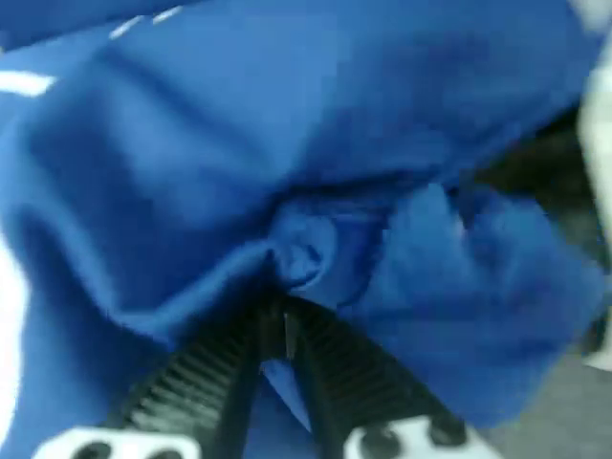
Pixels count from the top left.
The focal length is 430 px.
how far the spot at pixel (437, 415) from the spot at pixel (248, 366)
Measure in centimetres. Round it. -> My estimate is 4 cm.
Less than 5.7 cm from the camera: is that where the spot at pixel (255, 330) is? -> no
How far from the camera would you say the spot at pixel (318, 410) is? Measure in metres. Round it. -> Maybe 0.09 m.
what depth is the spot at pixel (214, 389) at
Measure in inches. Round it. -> 4 in or so.
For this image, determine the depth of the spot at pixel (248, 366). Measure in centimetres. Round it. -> Estimated at 10 cm.
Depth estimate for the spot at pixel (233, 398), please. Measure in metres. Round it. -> I'd say 0.09 m.
